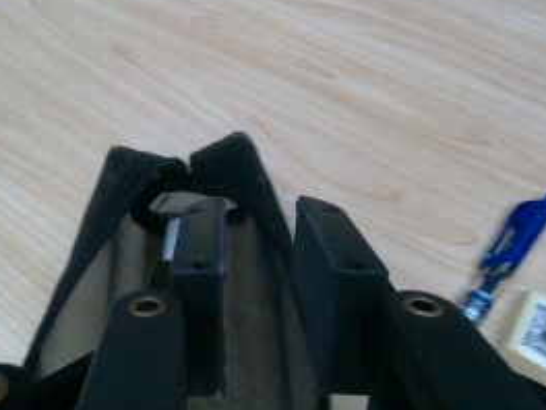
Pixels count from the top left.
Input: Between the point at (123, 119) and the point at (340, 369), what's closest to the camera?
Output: point at (340, 369)
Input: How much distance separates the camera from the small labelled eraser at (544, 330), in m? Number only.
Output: 0.205
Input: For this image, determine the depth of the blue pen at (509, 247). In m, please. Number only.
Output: 0.230
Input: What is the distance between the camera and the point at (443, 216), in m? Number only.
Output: 0.248
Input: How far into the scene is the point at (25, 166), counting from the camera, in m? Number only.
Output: 0.249
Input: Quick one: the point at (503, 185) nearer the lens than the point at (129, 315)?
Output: no
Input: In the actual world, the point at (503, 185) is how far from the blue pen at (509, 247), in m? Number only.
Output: 0.045
